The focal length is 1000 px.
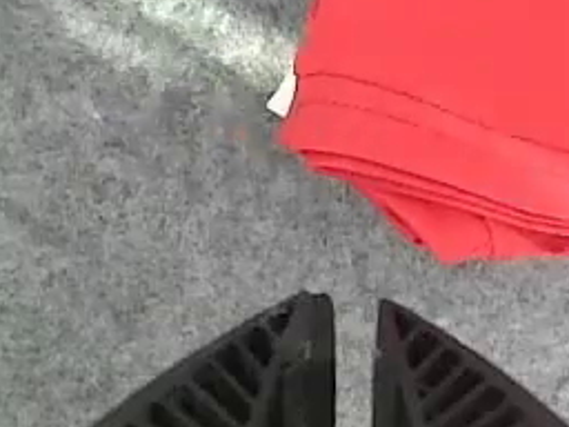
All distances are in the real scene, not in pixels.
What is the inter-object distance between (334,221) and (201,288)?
0.138ft

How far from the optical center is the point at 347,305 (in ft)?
0.970

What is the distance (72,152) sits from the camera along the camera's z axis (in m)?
0.275

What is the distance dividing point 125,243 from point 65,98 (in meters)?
0.042

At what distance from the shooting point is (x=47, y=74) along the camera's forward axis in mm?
271

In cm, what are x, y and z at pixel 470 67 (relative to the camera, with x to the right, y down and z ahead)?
(4.4, -3.5, 23.6)

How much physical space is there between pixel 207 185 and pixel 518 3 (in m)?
0.100

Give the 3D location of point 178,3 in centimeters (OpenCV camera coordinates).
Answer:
(-2.8, -5.7, 27.4)

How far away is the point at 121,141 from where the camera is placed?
277 millimetres

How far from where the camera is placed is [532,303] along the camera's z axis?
0.308m

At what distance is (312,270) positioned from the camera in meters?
0.293

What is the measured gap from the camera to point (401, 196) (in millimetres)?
249

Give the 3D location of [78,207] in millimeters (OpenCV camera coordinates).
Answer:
(-54, -2, 277)

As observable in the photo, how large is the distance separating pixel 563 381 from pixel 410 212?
0.100 m

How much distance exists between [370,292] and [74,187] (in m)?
0.089

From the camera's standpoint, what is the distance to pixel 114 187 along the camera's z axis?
0.278 m

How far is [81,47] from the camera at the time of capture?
27.1cm

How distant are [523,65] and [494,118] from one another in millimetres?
16
